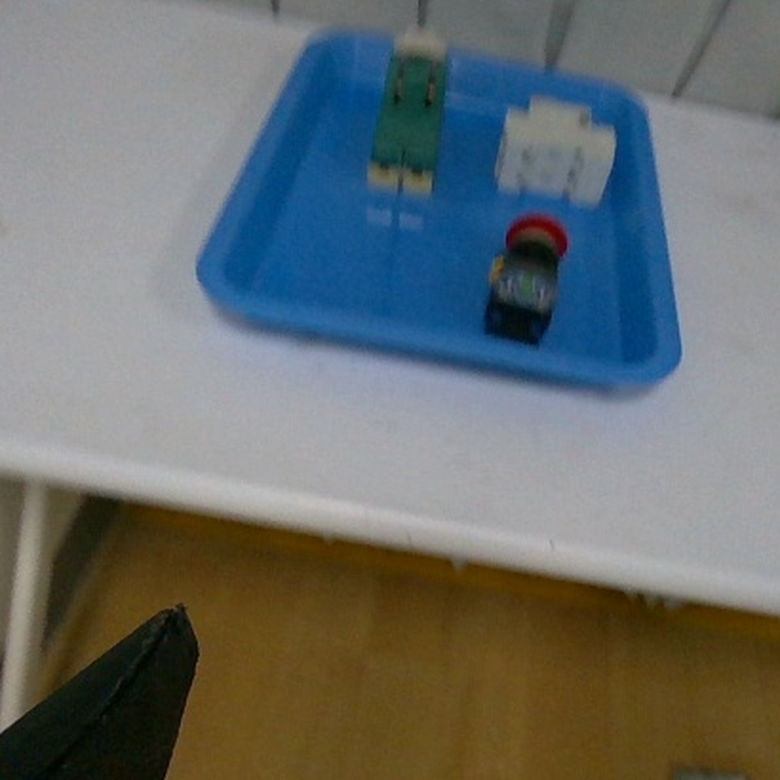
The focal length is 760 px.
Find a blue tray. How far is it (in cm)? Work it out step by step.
Location: (309, 255)
Edge pixels: (244, 164), (666, 244)
Span in pixels = √((666 - 244)² + (244 - 164)²) = 430 px
Real span ≈ 25.9 cm
Depth = focal length × real span / span in pixels = 760 × 25.9 / 430 = 45.8 cm
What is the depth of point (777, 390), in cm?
44.9
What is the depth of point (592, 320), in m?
0.456
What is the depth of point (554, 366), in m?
0.387
